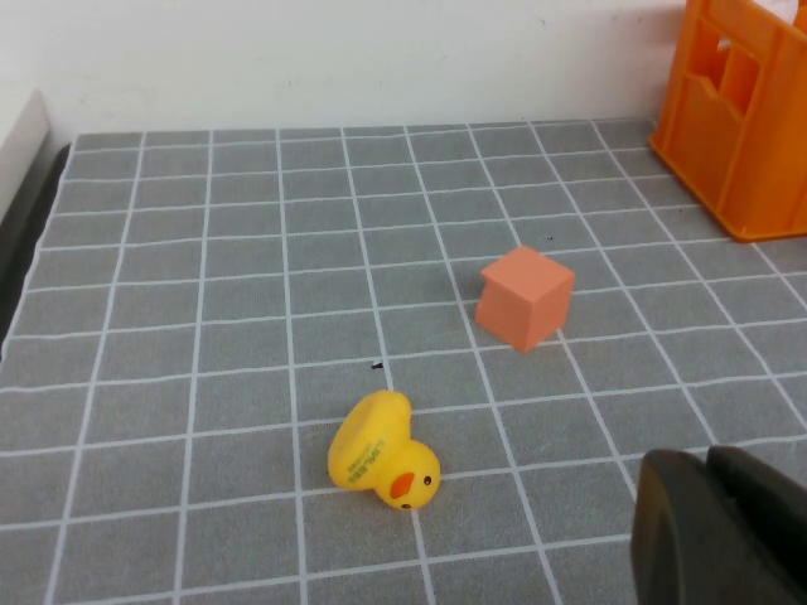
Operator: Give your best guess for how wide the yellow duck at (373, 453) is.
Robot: The width of the yellow duck at (373, 453) is 48 mm.
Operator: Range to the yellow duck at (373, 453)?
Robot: The estimated depth of the yellow duck at (373, 453) from the camera is 320 mm.
